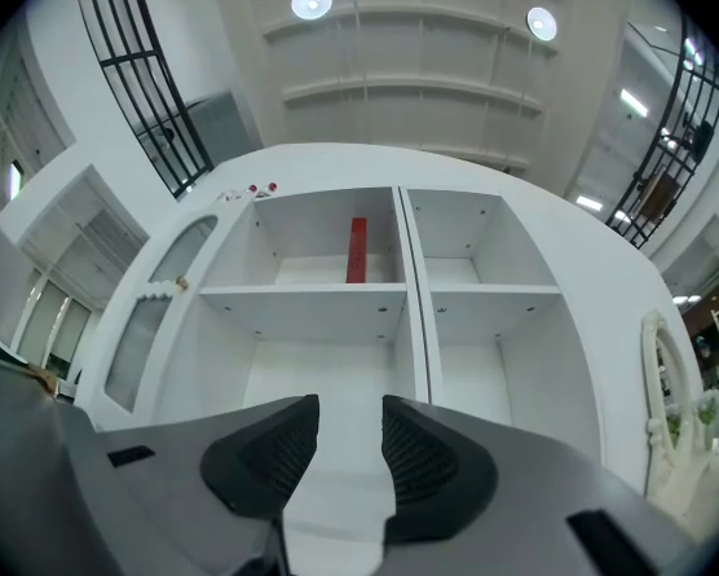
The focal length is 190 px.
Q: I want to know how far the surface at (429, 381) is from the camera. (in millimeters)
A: 213 millimeters
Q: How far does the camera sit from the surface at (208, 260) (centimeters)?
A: 34.9 centimeters
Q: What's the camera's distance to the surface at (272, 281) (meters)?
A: 0.619 meters
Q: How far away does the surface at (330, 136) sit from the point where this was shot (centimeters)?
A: 377.0 centimeters
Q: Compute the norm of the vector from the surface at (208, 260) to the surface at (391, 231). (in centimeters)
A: 47.4 centimeters
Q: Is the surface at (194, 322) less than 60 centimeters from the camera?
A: yes
